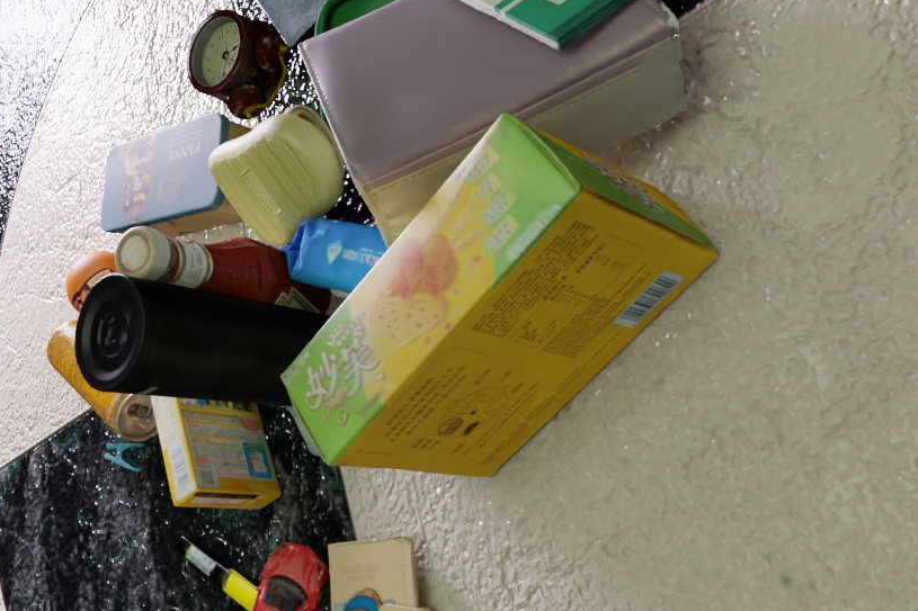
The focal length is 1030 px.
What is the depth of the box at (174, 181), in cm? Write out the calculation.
Opposite edges: (101, 219), (240, 219)
True size ≈ 12.4 cm
Size in pixels = 240 - 101 = 139 px
Distance = focal length × true size / size in pixels = 1030 × 12.4 / 139 = 91.9 cm
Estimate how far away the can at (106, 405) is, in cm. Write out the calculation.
Opposite edges: (52, 333), (153, 437)
True size ≈ 13.3 cm
Size in pixels = √((153 - 52)² + (437 - 333)²) = 145 px
Distance = focal length × true size / size in pixels = 1030 × 13.3 / 145 = 94.5 cm
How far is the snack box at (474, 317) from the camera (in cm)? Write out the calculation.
Opposite edges: (592, 158), (332, 465)
True size ≈ 23.2 cm
Size in pixels = √((592 - 332)² + (465 - 158)²) = 402 px
Distance = focal length × true size / size in pixels = 1030 × 23.2 / 402 = 59.4 cm
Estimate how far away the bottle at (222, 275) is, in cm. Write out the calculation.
Opposite edges: (114, 250), (332, 294)
True size ≈ 15.1 cm
Size in pixels = √((332 - 114)² + (294 - 250)²) = 222 px
Distance = focal length × true size / size in pixels = 1030 × 15.1 / 222 = 70.1 cm
